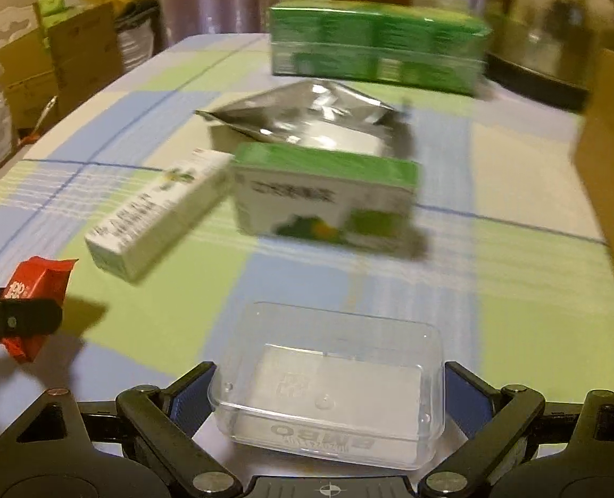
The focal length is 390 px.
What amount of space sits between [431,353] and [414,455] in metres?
0.037

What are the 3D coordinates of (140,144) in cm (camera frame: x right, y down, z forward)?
(-16.7, -10.6, 36.7)

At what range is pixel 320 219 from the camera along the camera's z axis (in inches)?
9.43

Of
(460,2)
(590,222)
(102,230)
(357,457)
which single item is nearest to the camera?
(357,457)

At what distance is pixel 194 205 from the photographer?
269mm

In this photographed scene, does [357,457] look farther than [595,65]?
No

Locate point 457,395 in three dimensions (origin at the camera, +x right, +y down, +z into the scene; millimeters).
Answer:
(45, 44, 109)

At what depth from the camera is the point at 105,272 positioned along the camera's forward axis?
241 mm

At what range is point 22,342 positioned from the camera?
0.161m

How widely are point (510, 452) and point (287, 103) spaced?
1.026 feet

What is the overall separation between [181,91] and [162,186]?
0.255 metres

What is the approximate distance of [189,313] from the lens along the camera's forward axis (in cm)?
21.6

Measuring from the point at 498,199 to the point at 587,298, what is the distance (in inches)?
4.29

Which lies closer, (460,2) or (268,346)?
(268,346)

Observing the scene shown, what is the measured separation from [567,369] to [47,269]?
294 mm

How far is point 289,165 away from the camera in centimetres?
22.7

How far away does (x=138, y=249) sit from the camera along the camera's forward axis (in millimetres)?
230

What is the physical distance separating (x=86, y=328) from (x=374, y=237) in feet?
0.598

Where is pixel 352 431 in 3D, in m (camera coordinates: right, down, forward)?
(0.013, 0.054, 0.110)

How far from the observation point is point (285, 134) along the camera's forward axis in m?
0.321

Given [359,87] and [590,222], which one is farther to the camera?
[359,87]

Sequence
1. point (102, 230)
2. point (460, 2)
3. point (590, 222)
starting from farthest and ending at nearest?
point (460, 2), point (590, 222), point (102, 230)

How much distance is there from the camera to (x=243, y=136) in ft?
1.182
